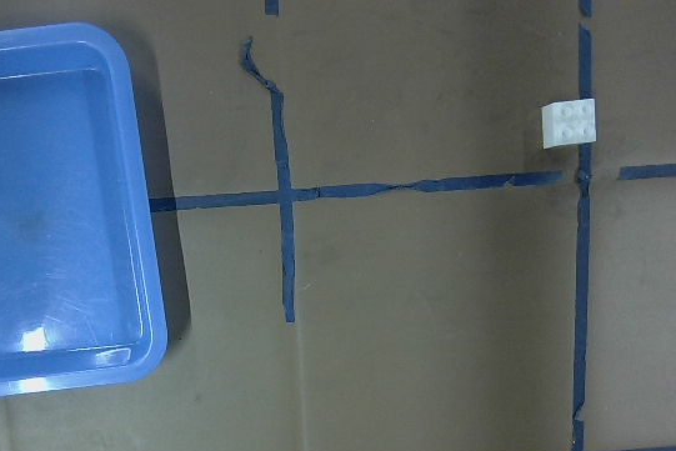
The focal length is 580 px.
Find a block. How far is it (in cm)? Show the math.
Location: (569, 121)
Endpoints: (543, 126), (593, 120)
Span in pixels = sqrt((593 - 543)^2 + (126 - 120)^2) = 50 px
True span: about 3.6 cm
Depth = focal length * true span / span in pixels = 580 * 3.6 / 50 = 41.8 cm
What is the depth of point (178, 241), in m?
0.462
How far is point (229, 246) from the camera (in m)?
0.463
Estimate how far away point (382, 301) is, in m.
0.471
